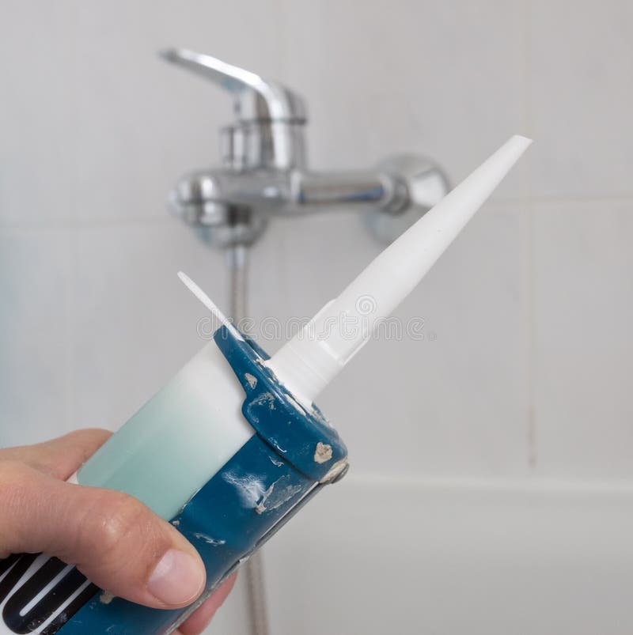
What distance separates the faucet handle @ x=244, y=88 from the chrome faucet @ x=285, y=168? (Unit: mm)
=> ~64 mm
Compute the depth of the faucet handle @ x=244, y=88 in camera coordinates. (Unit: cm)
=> ~83.8 cm
